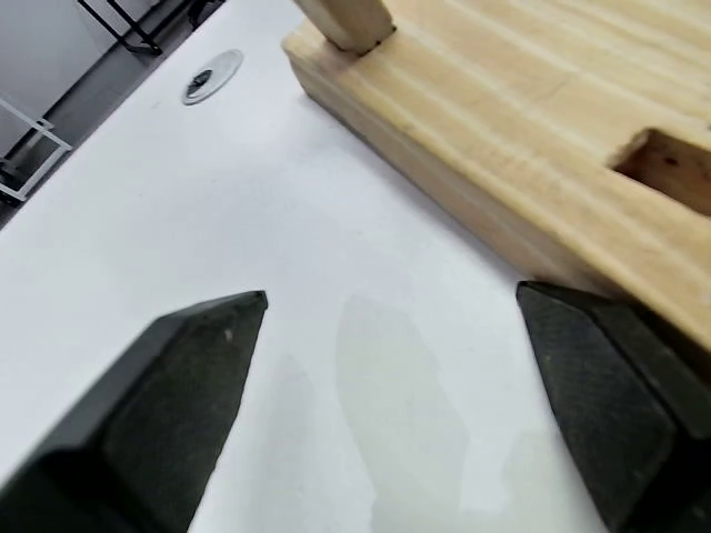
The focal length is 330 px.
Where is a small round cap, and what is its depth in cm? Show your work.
Pixel: (212, 78)
Edges: (185, 103), (238, 50)
Size in the image = sqrt((238 - 185)**2 + (103 - 50)**2) = 75 px
Physical size ~ 6.3 cm
Depth = focal length * physical size / size in the image = 330 * 6.3 / 75 = 27.7 cm
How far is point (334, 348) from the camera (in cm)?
12.1
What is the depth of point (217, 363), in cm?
7.3
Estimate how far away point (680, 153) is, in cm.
7.9
